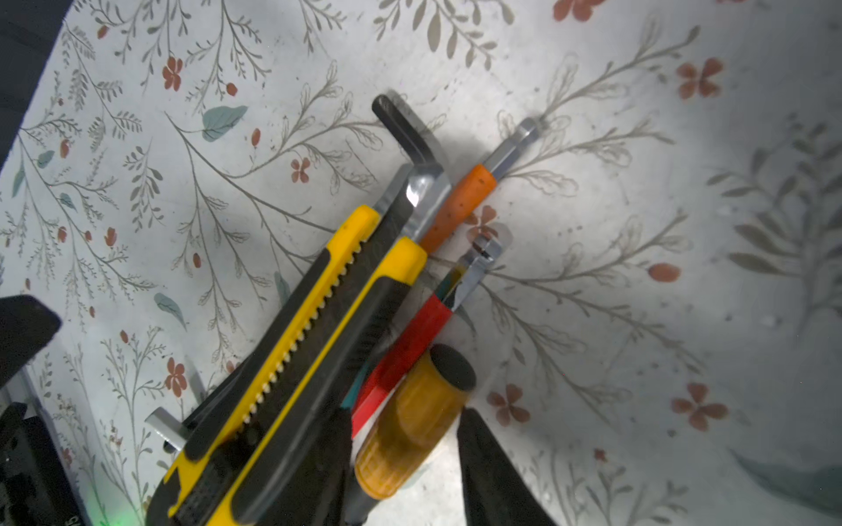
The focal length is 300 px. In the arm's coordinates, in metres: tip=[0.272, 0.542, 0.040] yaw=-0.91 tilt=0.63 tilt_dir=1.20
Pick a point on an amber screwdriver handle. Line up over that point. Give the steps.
Amber screwdriver handle: pixel (409, 433)
Spot straight below the gripper: (405, 421)
Error right in the picture ≈ 0.002 m
Error up in the picture ≈ -0.003 m
Picture right, in the arm's axes = (cos(yaw), sin(yaw)) = (cos(-0.91), sin(-0.91)) = (0.614, -0.790)
Picture up, in the arm's axes = (-sin(yaw), cos(yaw)) = (0.790, 0.614)
Move = error right × picture right + error up × picture up = 0.002 × (0.614, -0.790) + (-0.003) × (0.790, 0.614) = (-0.001, -0.003) m
New position = tip + move = (0.272, 0.542) + (-0.001, -0.003) = (0.271, 0.539) m
Distance to move = √((-0.001)² + (-0.003)²) = 0.003 m
Lined up already (within 0.02 m)? 0.003 < 0.02, so yes
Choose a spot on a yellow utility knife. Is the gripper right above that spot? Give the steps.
Yellow utility knife: pixel (319, 328)
Spot straight below the gripper: (405, 421)
Error right in the picture ≈ -0.025 m
Error up in the picture ≈ 0.030 m
Picture right, in the arm's axes = (cos(yaw), sin(yaw)) = (cos(-0.91), sin(-0.91)) = (0.614, -0.790)
Picture up, in the arm's axes = (-sin(yaw), cos(yaw)) = (0.790, 0.614)
Move = error right × picture right + error up × picture up = -0.025 × (0.614, -0.790) + 0.030 × (0.790, 0.614) = (0.008, 0.038) m
New position = tip + move = (0.272, 0.542) + (0.008, 0.038) = (0.280, 0.580) m
Distance to move = √(0.008² + 0.038²) = 0.039 m
Lined up (within 0.02 m)? 0.039 ≥ 0.02, so no
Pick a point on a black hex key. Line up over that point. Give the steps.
Black hex key: pixel (401, 132)
Spot straight below the gripper: (405, 421)
Error right in the picture ≈ -0.006 m
Error up in the picture ≈ 0.098 m
Picture right, in the arm's axes = (cos(yaw), sin(yaw)) = (cos(-0.91), sin(-0.91)) = (0.614, -0.790)
Picture up, in the arm's axes = (-sin(yaw), cos(yaw)) = (0.790, 0.614)
Move = error right × picture right + error up × picture up = -0.006 × (0.614, -0.790) + 0.098 × (0.790, 0.614) = (0.074, 0.065) m
New position = tip + move = (0.272, 0.542) + (0.074, 0.065) = (0.346, 0.607) m
Distance to move = √(0.074² + 0.065²) = 0.098 m
Lined up already (within 0.02 m)? 0.098 ≥ 0.02, so no
